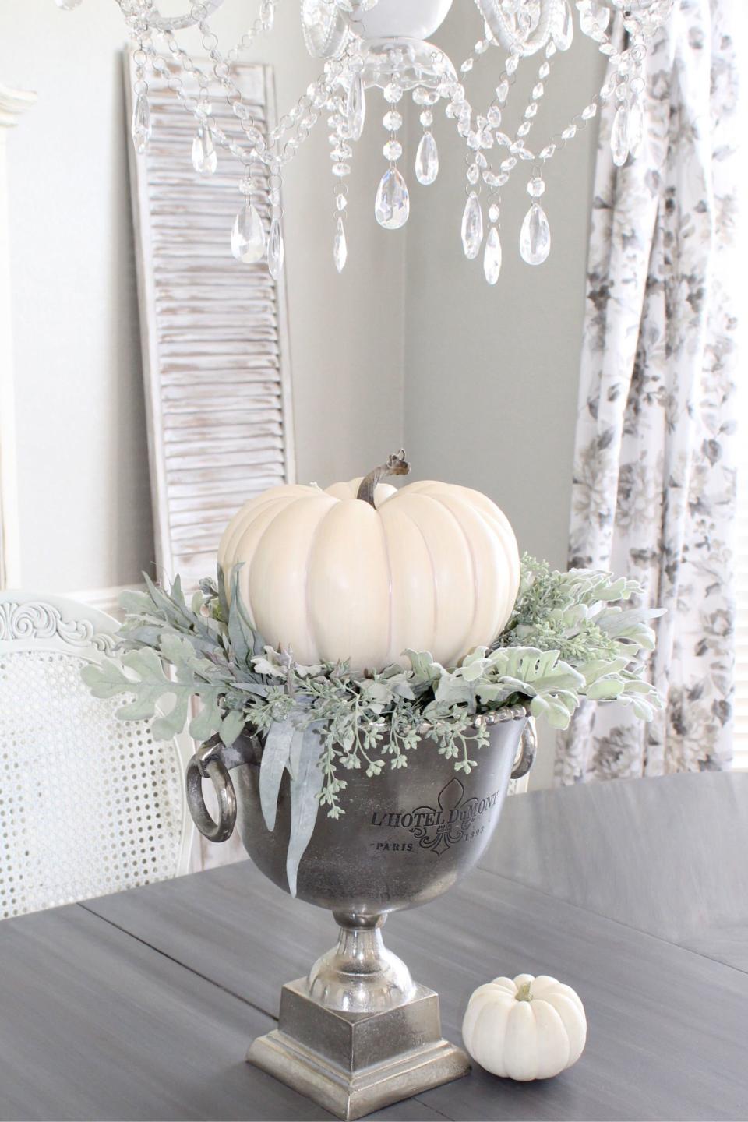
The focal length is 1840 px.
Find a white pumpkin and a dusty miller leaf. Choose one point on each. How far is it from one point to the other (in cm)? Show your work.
White pumpkin: at (374, 569), depth ~ 153.0 cm
Dusty miller leaf: at (304, 801), depth ~ 147.5 cm
Gap across the image ~ 19.4 cm
Depth gap = 153.0 - 147.5 = 5.5 cm
Total distance = sqrt(gap across the image**2 + depth gap**2) = sqrt(19.4**2 + 5.5**2) = 20.2 cm
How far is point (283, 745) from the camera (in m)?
1.47
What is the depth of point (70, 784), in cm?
214.8
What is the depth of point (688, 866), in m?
2.08
